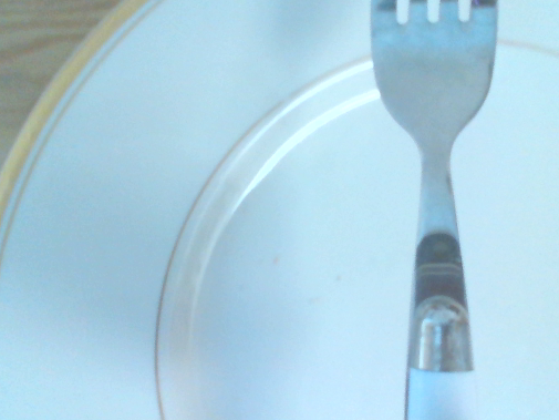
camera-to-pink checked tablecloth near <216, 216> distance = Not in the image.
the surface at <311, 210> z-depth = 0.18 metres.
the surface at <529, 133> depth value = 0.19 metres.
plate position in the image = <146, 267>
